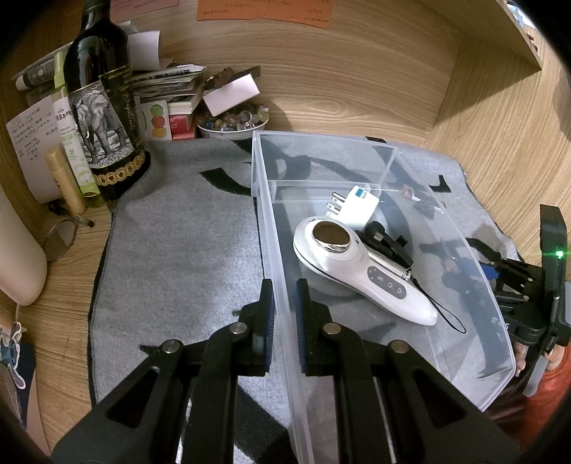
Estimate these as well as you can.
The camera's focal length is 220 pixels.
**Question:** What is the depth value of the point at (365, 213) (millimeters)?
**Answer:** Roughly 194 millimeters from the viewpoint.

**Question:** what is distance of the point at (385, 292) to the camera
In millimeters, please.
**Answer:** The point at (385, 292) sits about 157 millimeters away.

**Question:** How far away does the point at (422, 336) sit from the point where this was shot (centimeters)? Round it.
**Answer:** About 15 centimeters from the camera.

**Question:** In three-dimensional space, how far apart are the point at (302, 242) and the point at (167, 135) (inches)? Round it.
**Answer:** roughly 9 inches

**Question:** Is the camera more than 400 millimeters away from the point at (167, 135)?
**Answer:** nope

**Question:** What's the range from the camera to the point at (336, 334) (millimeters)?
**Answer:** It's roughly 72 millimeters from the lens.

